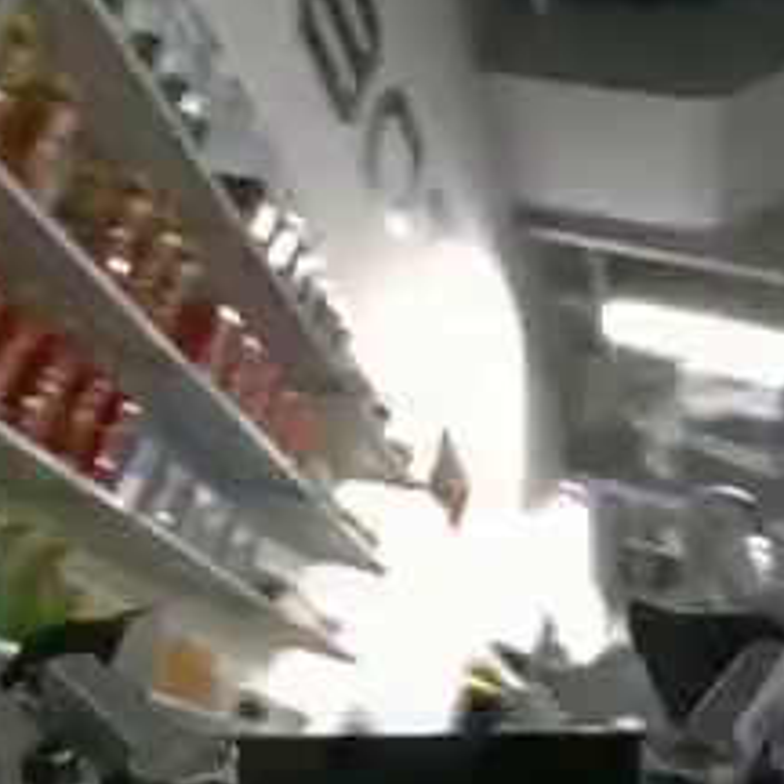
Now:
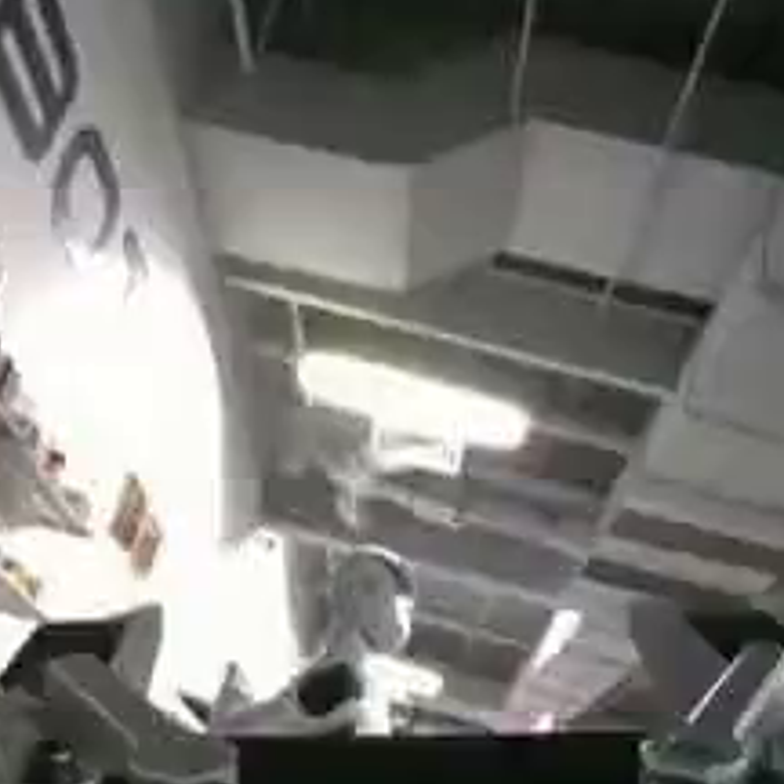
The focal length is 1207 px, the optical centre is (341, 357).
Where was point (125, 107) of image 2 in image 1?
[426, 63]
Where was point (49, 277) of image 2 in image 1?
[363, 237]
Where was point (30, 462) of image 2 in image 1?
[361, 417]
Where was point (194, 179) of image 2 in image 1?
[491, 131]
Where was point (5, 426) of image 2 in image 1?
[339, 382]
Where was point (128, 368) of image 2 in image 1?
[438, 323]
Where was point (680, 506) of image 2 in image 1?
out of view
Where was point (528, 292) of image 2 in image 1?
out of view
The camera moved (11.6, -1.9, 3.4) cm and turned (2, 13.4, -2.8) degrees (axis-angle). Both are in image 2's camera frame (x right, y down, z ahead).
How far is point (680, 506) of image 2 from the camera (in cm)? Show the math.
Match in image 1: out of view, so can't triangulate
Depth ~ 663.3 cm
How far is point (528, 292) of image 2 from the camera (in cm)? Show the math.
Match in image 1: out of view, so can't triangulate
Depth ~ 620.7 cm
